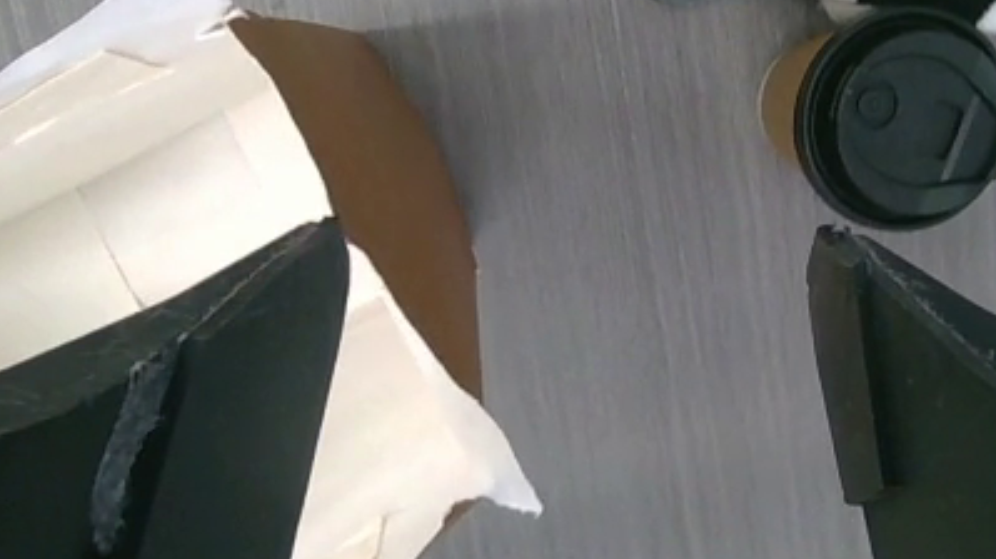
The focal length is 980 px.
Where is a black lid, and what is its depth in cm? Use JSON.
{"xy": [907, 113], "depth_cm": 37.0}
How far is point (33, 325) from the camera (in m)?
0.421
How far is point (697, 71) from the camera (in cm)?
46.1
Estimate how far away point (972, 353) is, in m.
0.096
